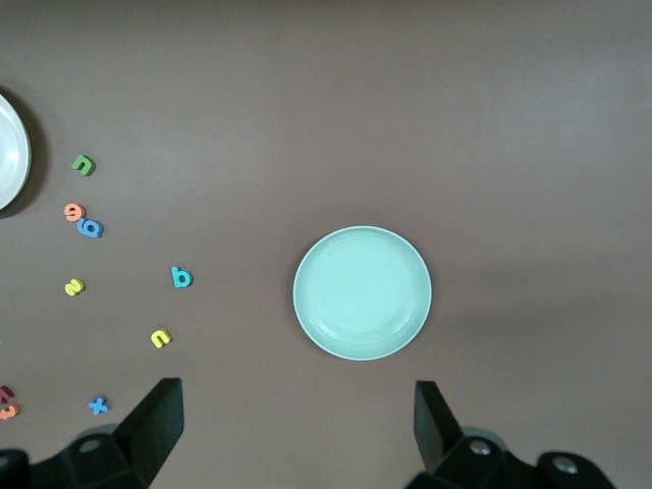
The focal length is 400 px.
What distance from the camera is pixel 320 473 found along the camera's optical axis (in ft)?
2.066

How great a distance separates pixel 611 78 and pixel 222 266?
24.27 inches

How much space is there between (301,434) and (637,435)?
1.722ft

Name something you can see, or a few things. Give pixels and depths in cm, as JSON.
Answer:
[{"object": "green plate", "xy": [362, 291], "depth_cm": 58.6}]

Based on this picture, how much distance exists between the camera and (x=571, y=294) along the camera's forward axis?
0.585m

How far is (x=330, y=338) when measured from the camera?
0.589m

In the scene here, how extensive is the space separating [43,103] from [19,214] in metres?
0.169

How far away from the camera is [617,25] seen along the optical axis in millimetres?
538

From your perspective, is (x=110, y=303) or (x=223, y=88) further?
(x=110, y=303)

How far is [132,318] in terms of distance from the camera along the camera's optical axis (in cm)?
60.4

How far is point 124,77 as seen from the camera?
55.9 cm

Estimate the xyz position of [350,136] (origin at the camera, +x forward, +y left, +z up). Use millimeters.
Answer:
(563, -32, 157)

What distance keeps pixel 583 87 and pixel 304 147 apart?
40.2cm

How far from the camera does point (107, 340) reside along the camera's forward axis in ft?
2.000

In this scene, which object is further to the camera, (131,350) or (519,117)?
(131,350)

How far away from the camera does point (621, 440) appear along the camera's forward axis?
24.08 inches

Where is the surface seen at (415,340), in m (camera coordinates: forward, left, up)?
(0.599, -0.131, -0.144)
